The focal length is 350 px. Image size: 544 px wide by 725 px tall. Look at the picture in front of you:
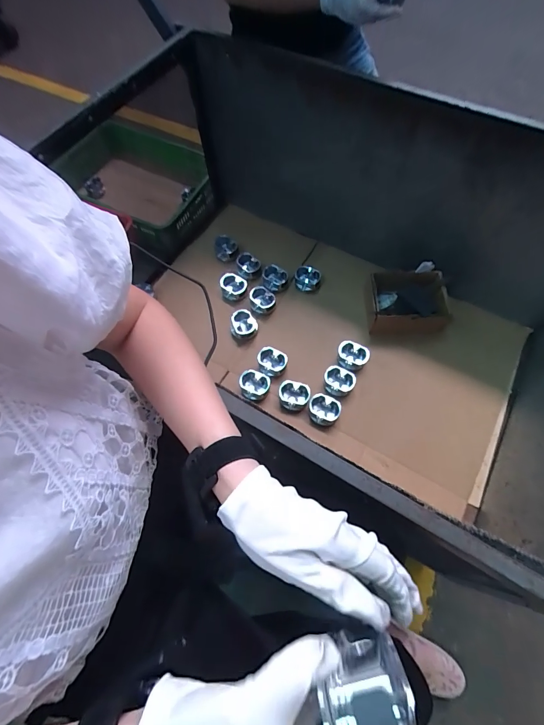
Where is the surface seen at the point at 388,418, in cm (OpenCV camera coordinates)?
(30.1, 14.6, 91.0)

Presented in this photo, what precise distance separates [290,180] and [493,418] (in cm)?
85.3

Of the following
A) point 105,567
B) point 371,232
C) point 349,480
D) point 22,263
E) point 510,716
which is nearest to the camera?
point 22,263

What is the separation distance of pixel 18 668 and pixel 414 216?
3.833ft

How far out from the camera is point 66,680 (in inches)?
11.54

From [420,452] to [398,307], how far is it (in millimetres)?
412

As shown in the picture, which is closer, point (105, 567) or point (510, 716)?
point (105, 567)

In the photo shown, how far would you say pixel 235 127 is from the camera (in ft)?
2.871

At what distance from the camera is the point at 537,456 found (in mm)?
676

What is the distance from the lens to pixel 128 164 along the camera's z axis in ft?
4.882

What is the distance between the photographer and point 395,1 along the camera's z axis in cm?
63.7

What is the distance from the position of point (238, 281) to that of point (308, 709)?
0.932 m

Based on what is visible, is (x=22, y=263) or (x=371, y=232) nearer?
(x=22, y=263)

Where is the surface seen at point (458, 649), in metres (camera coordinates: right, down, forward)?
(0.463, 0.713, 0.872)

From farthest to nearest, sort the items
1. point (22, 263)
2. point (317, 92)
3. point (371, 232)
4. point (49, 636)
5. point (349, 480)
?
1. point (371, 232)
2. point (317, 92)
3. point (349, 480)
4. point (49, 636)
5. point (22, 263)

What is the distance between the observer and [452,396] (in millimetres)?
924

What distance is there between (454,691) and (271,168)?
4.487 ft

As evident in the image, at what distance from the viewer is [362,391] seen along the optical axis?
37.80 inches

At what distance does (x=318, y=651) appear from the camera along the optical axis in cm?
22.1

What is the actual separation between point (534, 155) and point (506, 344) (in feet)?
1.532

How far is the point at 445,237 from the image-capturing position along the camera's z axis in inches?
39.98

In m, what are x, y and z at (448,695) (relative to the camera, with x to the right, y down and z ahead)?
(0.399, 0.750, 0.790)

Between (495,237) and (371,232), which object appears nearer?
(495,237)
